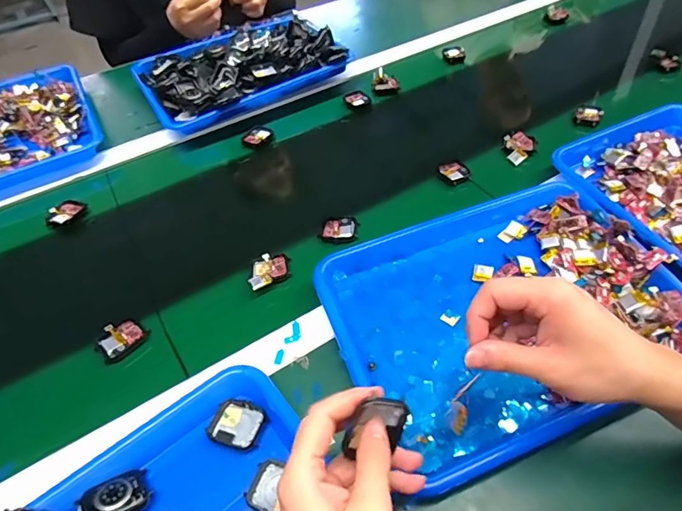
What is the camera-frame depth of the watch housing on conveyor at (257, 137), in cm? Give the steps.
Edge pixels: (242, 144), (272, 130)
Actual span across the view: about 5.1 cm
Span in the image = sqrt((272 - 242)^2 + (144 - 130)^2) = 33 px
Focal length: about 440 px
Distance from the camera = focal length * actual span / span in the image = 440 * 5.1 / 33 = 68.0 cm
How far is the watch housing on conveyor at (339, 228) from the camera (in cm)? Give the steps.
Edge pixels: (321, 230), (357, 230)
Actual span across the view: about 4.5 cm
Span in the image = 357 - 321 = 36 px
Distance from the camera = focal length * actual span / span in the image = 440 * 4.5 / 36 = 55.0 cm
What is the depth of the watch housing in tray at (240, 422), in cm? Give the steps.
Edge pixels: (246, 400), (224, 446)
Actual span across the view: about 4.5 cm
Span in the image = sqrt((246 - 224)^2 + (446 - 400)^2) = 51 px
Distance from the camera = focal length * actual span / span in the image = 440 * 4.5 / 51 = 38.8 cm
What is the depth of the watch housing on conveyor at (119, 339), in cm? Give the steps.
Edge pixels: (104, 361), (147, 329)
Actual span across the view: about 5.5 cm
Span in the image = sqrt((147 - 104)^2 + (361 - 329)^2) = 54 px
Distance from the camera = focal length * actual span / span in the image = 440 * 5.5 / 54 = 44.8 cm
